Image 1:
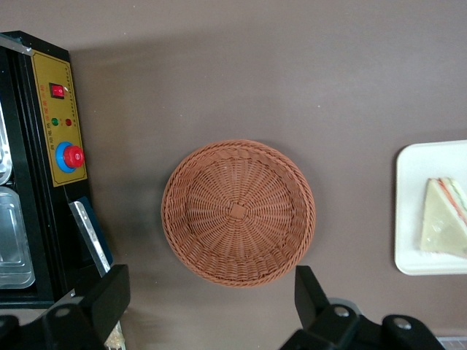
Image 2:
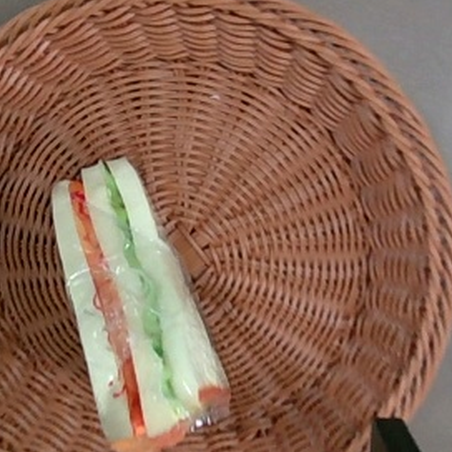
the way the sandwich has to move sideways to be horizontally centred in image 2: right.
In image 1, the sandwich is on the right.
